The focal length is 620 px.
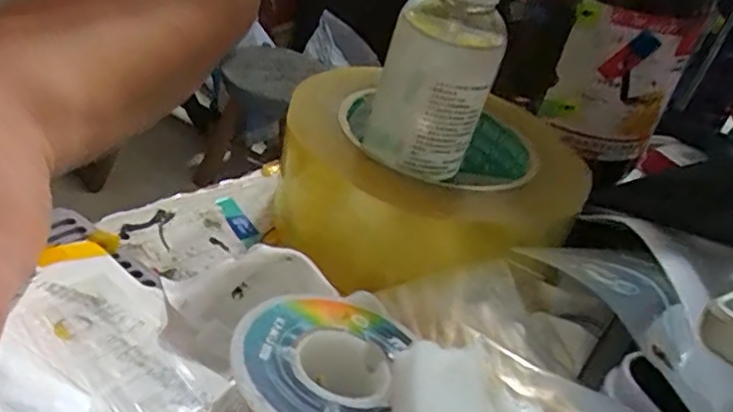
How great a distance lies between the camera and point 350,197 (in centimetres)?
20.8

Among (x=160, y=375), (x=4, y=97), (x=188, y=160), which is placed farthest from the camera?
(x=188, y=160)

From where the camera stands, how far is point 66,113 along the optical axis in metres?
0.230

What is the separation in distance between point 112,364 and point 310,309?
5.7 cm

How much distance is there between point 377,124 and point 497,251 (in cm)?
7.0

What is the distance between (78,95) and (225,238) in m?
0.078

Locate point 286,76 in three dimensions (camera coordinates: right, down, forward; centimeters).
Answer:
(-18.8, -30.5, 145.2)

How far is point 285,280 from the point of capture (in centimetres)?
19.2

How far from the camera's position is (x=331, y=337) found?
0.521 feet

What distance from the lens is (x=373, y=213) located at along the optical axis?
20.9cm

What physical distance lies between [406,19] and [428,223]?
6.9 centimetres

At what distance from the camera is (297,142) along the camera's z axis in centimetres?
22.7

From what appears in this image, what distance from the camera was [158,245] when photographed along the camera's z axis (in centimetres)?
22.9

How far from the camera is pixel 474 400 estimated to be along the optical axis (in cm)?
13.4

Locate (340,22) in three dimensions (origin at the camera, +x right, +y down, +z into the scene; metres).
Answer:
(-0.064, -0.443, 1.492)

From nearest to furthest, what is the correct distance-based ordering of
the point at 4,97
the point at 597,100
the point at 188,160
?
1. the point at 4,97
2. the point at 597,100
3. the point at 188,160

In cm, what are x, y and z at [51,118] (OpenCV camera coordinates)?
(-11.4, -3.2, 22.4)

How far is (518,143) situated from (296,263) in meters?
0.116

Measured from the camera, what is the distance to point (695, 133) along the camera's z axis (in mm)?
370

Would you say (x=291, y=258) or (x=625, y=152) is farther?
(x=625, y=152)

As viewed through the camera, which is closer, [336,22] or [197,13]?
[197,13]

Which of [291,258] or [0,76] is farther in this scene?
[0,76]

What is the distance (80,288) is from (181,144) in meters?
1.314
